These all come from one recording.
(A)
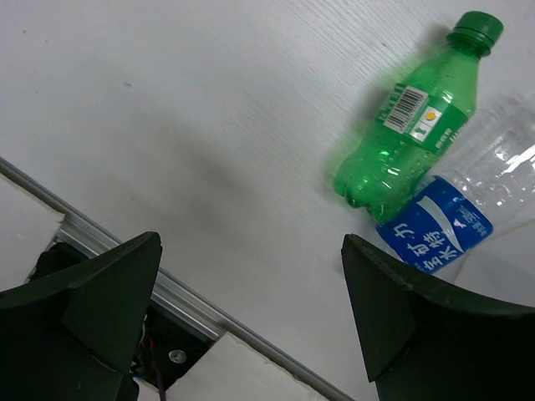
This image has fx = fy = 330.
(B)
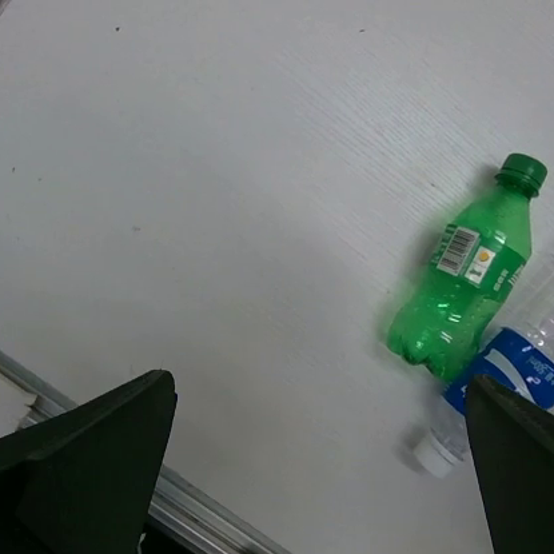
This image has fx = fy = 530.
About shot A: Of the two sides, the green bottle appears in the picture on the right.
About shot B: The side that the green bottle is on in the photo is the right.
